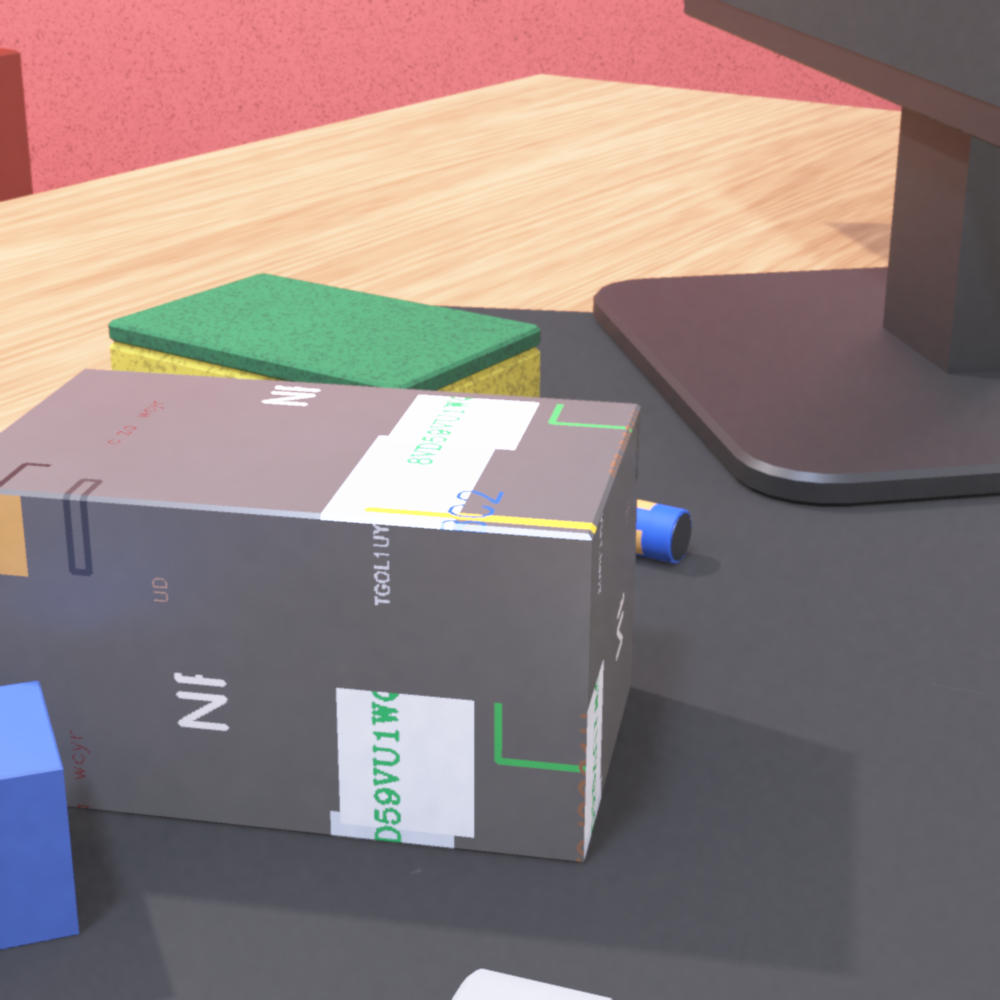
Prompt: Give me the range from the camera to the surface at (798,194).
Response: 903 millimeters

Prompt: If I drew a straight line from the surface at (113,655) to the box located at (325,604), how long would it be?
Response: 45 millimeters

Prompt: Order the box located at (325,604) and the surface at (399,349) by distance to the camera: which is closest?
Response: The box located at (325,604)

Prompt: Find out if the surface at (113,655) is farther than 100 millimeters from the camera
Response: Yep

